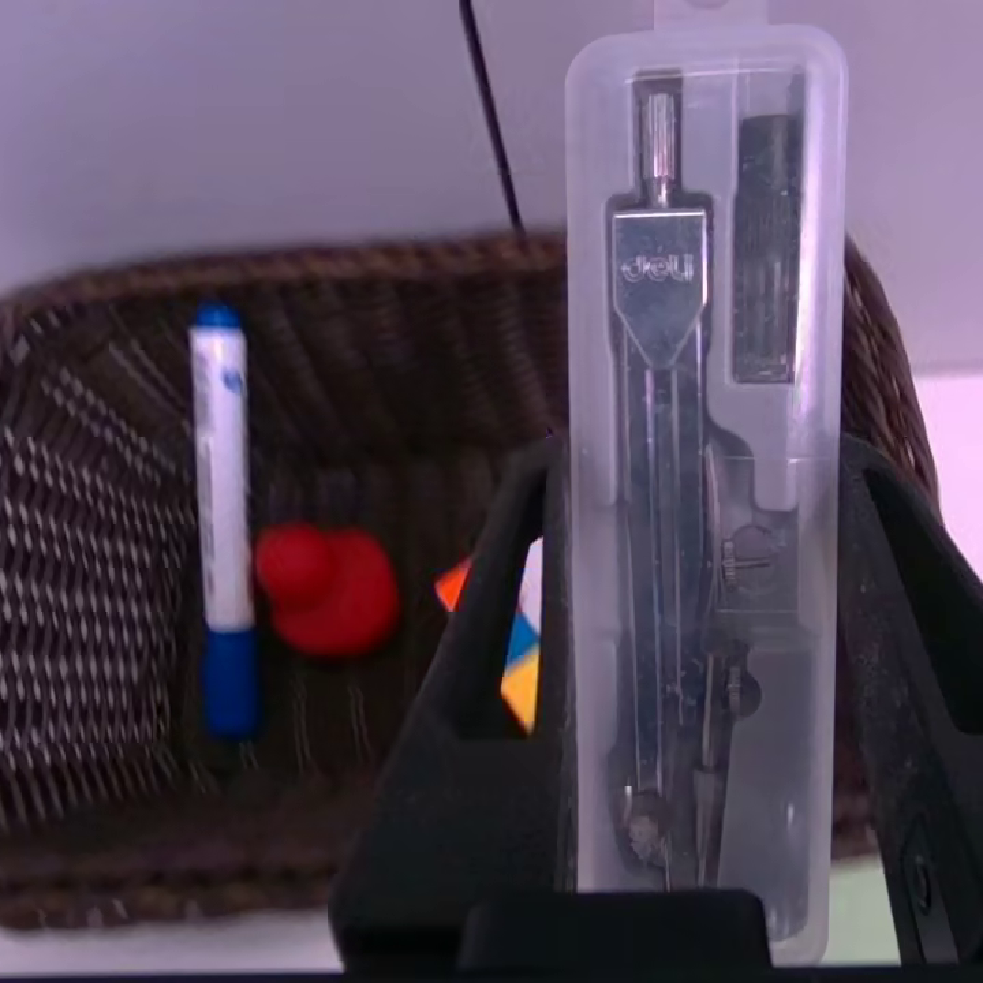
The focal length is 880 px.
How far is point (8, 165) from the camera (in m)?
0.257
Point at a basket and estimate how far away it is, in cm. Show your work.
Pixel: (53, 803)
Edge pixels: (206, 258), (206, 915)
Apparent span = 915 - 258 = 657 px
Physical span ≈ 19.9 cm
Distance = focal length · physical span / apparent span = 880 · 19.9 / 657 = 26.7 cm
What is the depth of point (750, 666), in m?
0.118
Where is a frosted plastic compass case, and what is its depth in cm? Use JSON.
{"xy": [703, 107], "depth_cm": 10.8}
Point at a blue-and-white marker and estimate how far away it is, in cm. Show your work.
Pixel: (217, 339)
Edge pixels: (216, 304), (232, 738)
Apparent span = √((232 - 216)² + (738 - 304)²) = 434 px
Physical span ≈ 14.7 cm
Distance = focal length · physical span / apparent span = 880 · 14.7 / 434 = 29.8 cm
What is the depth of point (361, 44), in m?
0.226
